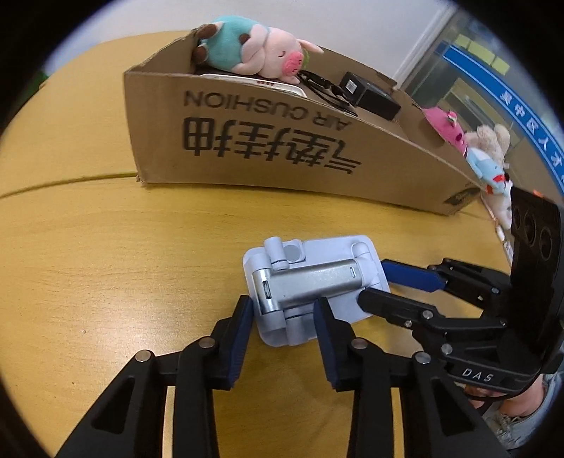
Of the point at column 365, row 270 and the point at column 331, row 228, which one is farther from the camera?
=> The point at column 331, row 228 is deeper.
Of the point at column 273, row 425 and the point at column 130, row 167, which one is farther from the camera?
=> The point at column 130, row 167 is deeper.
Of the point at column 153, row 243 and the point at column 210, row 184, which one is farther from the camera?
=> The point at column 210, row 184 is deeper.
From this vantage point, how far off is the point at column 167, row 274? (in cm)
=> Somewhere near 11.9 centimeters.
Estimate the distance that separates the point at column 153, row 243 and the point at column 273, row 425. (in cm)
=> That's roughly 13.7 centimeters.
How much distance lies between the point at column 167, row 274 and the point at column 130, row 167, point to point? (in cm)
=> Somewhere around 9.9 centimeters.
